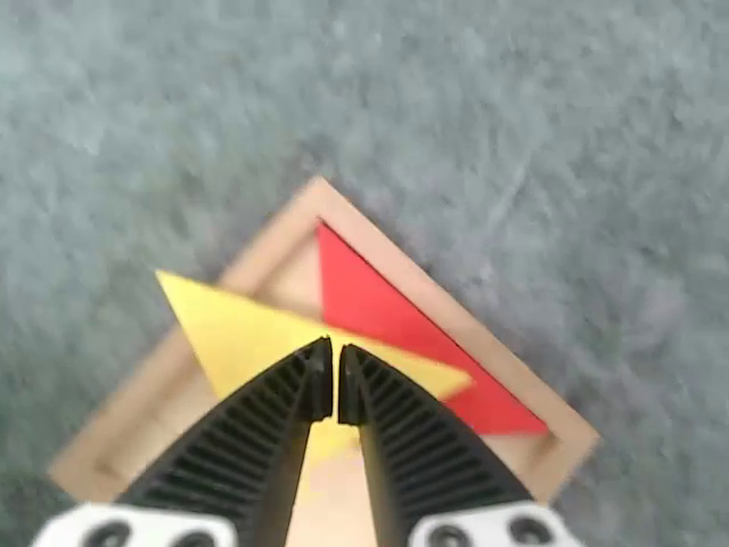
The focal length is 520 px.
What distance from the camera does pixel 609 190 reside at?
174 mm

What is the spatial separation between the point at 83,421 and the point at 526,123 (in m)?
0.172

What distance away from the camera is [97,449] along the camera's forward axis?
154mm

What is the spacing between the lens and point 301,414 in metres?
0.104

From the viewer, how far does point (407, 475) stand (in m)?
0.087

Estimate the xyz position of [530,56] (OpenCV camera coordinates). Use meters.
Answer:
(0.058, -0.071, 0.175)

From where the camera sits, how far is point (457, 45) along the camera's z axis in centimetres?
17.4

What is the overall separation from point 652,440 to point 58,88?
0.750 ft

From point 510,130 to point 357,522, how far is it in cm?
13.7

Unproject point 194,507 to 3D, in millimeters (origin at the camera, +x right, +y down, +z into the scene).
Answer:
(-24, 35, 77)

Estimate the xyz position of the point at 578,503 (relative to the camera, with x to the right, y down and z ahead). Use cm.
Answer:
(7.2, 7.7, 17.0)

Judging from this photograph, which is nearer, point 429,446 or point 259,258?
point 429,446

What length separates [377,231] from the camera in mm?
162

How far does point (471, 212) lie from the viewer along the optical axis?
0.172 metres

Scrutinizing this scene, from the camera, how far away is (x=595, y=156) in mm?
174

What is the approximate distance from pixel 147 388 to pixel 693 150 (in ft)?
0.634

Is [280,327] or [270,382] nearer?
[270,382]

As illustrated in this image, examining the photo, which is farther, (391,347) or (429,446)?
(391,347)

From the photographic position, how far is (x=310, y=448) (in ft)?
0.537

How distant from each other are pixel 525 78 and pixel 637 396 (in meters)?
0.112

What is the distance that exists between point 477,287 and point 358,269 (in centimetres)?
4.2
